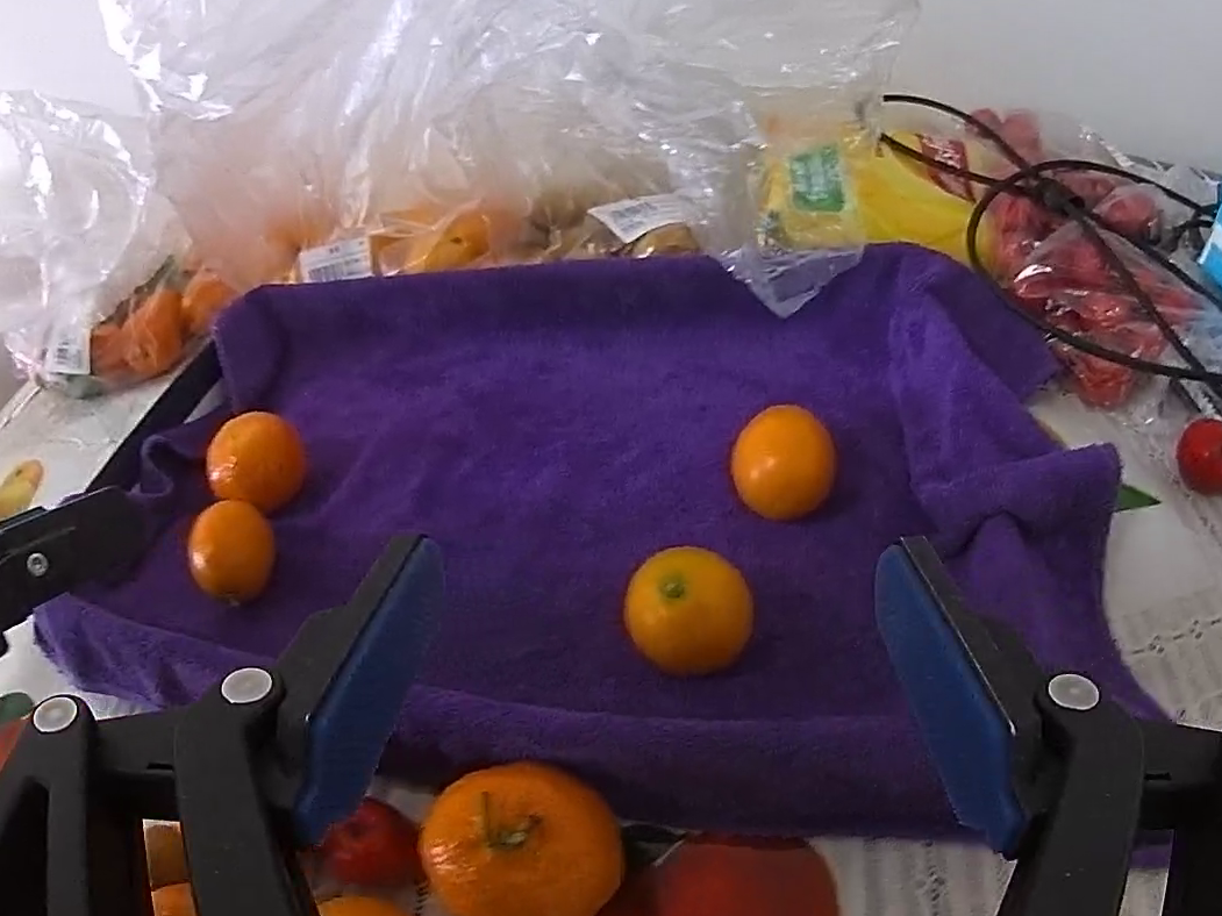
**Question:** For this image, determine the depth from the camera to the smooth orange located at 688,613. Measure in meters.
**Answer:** 0.164 m

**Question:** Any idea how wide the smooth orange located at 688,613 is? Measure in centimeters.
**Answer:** 3.2 cm

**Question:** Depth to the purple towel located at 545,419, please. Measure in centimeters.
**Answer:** 27.5 cm

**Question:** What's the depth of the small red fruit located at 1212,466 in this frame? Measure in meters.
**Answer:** 0.192 m

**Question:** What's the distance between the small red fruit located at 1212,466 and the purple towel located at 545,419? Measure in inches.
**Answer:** 9.8 in

